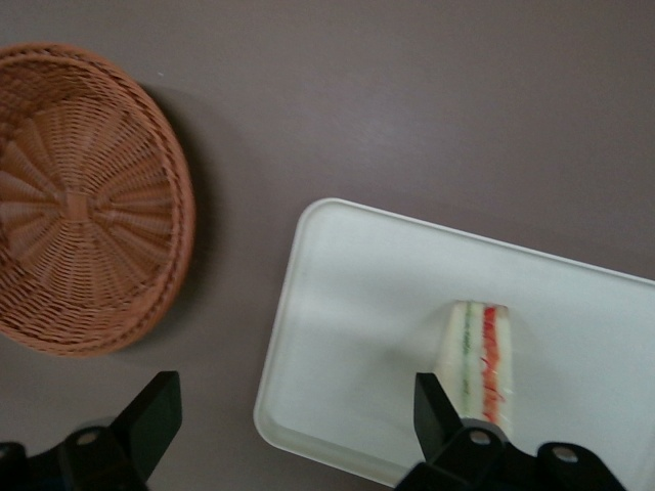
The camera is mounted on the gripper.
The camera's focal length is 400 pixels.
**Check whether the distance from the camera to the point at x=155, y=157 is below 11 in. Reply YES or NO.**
NO

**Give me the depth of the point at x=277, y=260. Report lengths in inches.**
about 15.7 in

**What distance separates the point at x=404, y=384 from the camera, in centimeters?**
about 39.2 cm

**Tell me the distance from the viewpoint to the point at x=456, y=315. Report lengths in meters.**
about 0.365 m

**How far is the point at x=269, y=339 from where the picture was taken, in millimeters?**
about 411 mm

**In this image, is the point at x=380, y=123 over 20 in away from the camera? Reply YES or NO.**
NO

